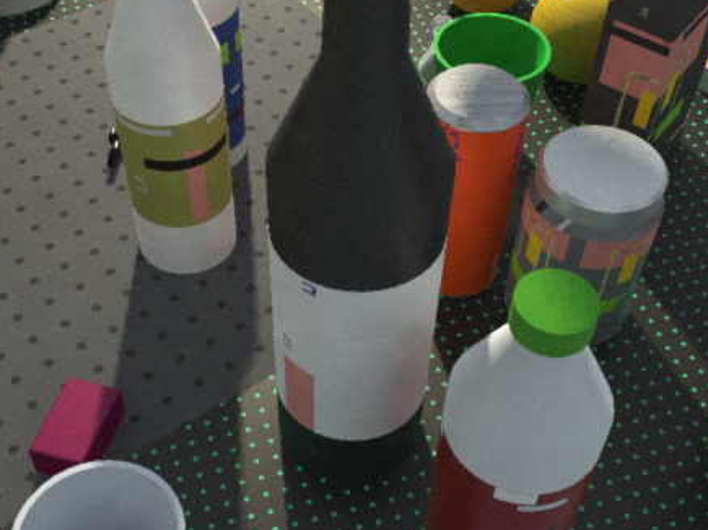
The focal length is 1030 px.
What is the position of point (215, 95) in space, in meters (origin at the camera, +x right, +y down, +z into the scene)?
(-0.072, -0.089, 0.538)

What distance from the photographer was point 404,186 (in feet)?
1.255

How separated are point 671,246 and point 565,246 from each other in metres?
0.148

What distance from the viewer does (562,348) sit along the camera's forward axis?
0.353m

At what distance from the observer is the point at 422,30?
0.788 m

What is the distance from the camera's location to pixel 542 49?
644 mm

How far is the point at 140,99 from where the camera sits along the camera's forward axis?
1.703ft

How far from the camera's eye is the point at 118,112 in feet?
1.769

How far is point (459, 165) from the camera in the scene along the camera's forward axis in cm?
52.9

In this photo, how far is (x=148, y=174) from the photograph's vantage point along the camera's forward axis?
55.8 cm

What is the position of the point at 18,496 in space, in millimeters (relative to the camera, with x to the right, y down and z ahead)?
(-170, 117, 512)

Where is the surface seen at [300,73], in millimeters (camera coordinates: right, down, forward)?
(-39, -138, 748)

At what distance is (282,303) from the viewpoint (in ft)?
1.455

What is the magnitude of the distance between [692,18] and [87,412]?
39.1cm
